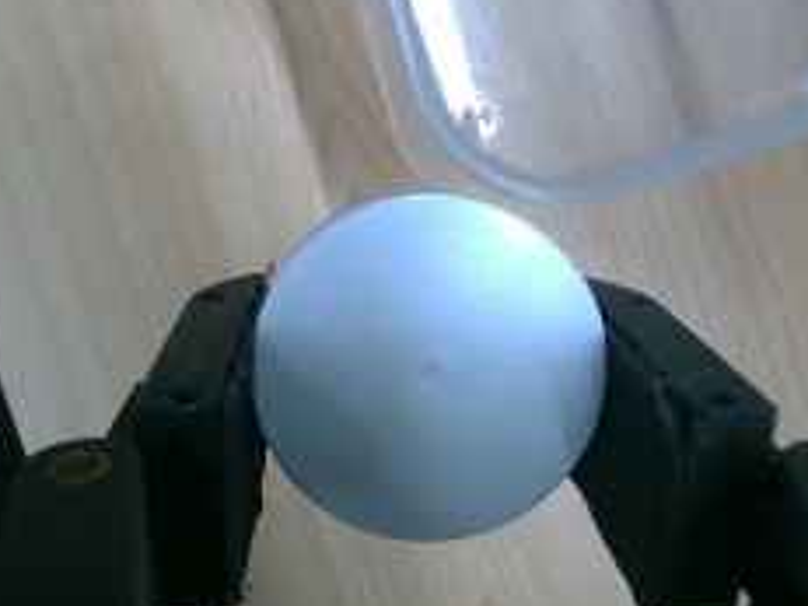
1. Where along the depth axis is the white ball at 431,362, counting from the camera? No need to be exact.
About 8 centimeters
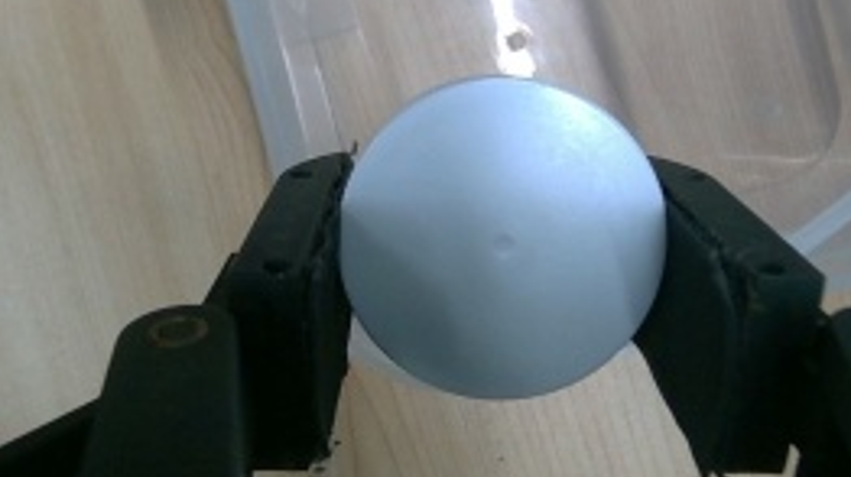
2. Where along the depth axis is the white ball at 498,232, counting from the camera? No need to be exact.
About 9 centimeters
